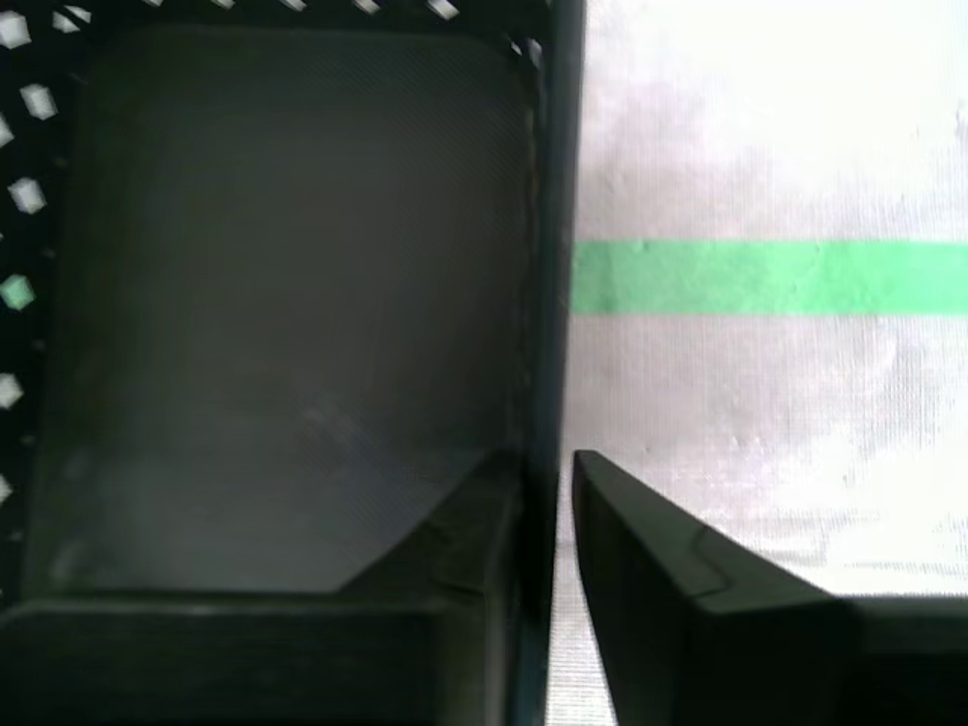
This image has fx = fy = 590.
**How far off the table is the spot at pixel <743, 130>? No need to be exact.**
Approximately 0 cm

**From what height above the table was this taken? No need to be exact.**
Approximately 15 cm

